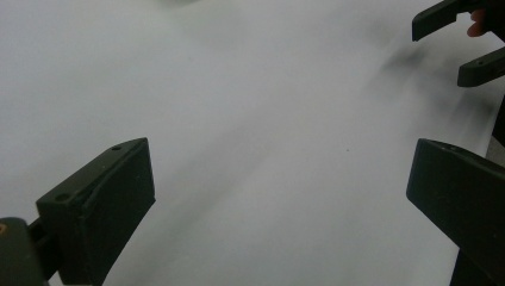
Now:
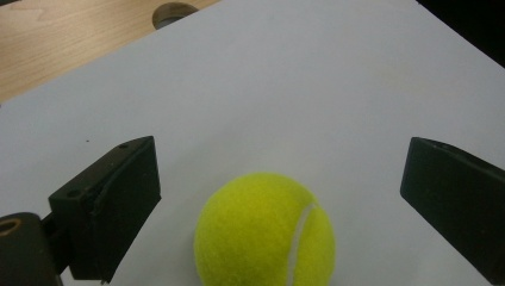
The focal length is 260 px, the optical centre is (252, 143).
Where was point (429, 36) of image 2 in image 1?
out of view
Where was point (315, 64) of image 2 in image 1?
out of view
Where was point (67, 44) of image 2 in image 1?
out of view
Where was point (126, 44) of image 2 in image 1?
out of view
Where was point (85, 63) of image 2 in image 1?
out of view
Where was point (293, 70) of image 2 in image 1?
out of view
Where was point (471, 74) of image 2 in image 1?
out of view
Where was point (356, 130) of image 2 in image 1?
out of view
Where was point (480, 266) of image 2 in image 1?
on the gripper
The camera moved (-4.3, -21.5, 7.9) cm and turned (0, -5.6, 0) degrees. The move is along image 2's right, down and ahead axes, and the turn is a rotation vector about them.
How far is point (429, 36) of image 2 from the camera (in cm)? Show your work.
Same point in image 1: out of view, so can't triangulate
Estimated depth ≈ 27.9 cm
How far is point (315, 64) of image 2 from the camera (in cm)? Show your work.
Same point in image 1: out of view, so can't triangulate
Estimated depth ≈ 22.7 cm
